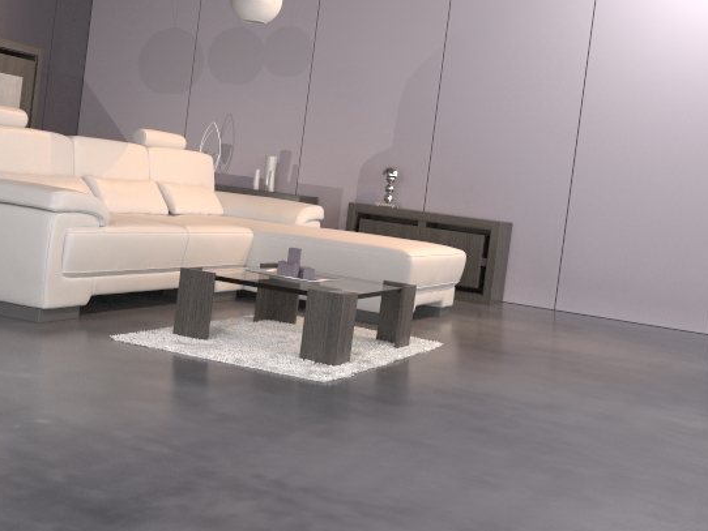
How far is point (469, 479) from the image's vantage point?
9.69ft

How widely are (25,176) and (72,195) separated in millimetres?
714

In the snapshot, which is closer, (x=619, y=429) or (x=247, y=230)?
(x=619, y=429)

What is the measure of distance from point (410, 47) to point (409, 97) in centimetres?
36

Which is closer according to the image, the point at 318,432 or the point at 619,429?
the point at 318,432

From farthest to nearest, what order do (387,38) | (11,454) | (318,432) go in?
(387,38), (318,432), (11,454)

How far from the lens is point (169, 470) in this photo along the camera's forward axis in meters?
2.64

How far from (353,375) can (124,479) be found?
1.81 metres

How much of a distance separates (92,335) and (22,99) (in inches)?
160

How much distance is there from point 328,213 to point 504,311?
1.71m

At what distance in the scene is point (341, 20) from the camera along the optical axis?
8.48 meters

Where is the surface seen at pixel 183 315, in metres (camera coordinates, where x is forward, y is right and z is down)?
(4.56, -0.68, 0.20)

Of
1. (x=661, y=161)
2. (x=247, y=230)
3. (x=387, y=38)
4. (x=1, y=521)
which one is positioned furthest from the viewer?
(x=387, y=38)

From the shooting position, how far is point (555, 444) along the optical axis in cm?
354

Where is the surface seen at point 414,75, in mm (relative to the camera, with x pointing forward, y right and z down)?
(8299, 433, -1368)

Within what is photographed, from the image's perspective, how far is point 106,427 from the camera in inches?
116

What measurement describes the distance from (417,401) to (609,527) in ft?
4.25

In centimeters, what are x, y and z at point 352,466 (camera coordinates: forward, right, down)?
(291, -1, 50)

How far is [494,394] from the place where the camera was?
4265 mm

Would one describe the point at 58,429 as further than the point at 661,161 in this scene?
No

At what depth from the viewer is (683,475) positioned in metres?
3.35

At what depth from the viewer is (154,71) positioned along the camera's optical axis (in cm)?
903

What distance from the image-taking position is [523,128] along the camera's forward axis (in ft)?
26.4
